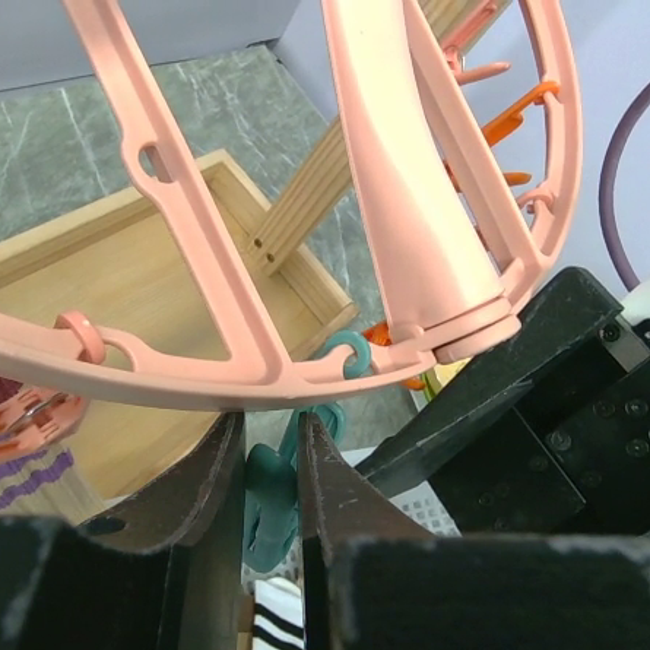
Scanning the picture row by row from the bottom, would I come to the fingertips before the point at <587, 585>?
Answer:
no
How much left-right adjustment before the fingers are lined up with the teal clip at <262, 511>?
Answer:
left 0.3 centimetres
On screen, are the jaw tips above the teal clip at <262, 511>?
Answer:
yes
